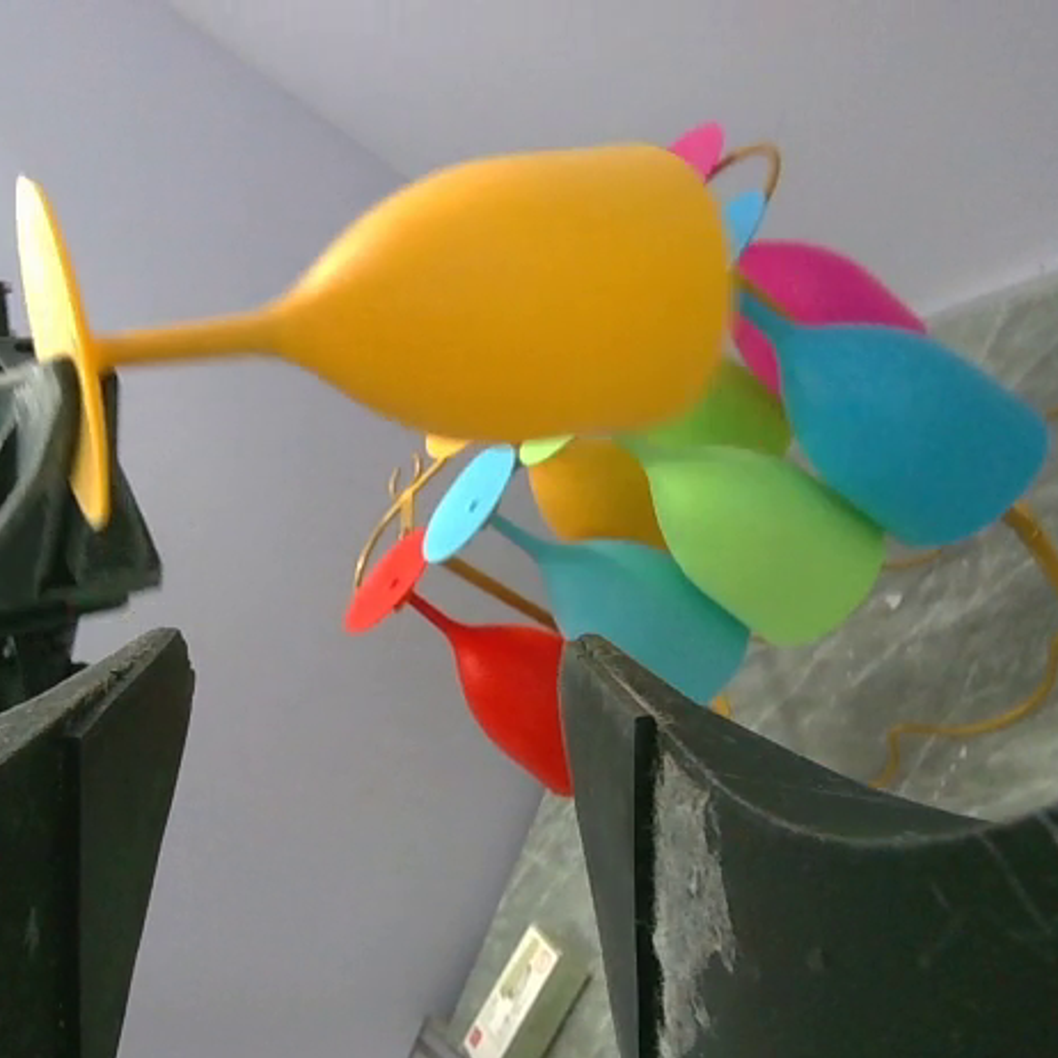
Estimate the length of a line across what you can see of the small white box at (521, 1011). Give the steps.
Physical span: about 5.6 cm
Edge pixels: (491, 994), (555, 1031)
Span in the image = sqrt((555 - 491)^2 + (1031 - 994)^2) = 74 px
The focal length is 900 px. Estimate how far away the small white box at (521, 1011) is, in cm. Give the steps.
Distance from the camera = focal length * physical span / span in the image = 900 * 5.6 / 74 = 68.1 cm
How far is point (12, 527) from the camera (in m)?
0.236
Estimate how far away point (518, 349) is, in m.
0.225
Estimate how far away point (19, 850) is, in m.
0.086
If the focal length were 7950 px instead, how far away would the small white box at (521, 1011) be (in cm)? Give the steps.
Distance from the camera = focal length * physical span / span in the image = 7950 * 5.6 / 74 = 601.6 cm
